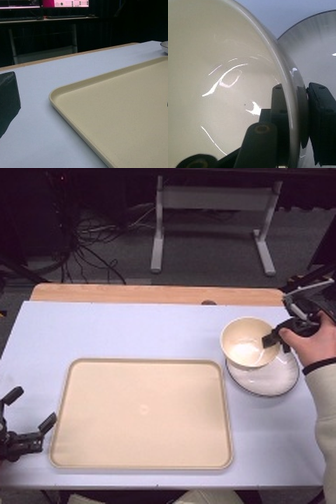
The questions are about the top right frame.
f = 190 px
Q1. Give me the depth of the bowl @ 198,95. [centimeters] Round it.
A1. approx. 17 cm

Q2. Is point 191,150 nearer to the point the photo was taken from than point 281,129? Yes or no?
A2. no

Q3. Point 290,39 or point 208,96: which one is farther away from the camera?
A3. point 290,39

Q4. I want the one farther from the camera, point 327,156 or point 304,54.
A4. point 304,54

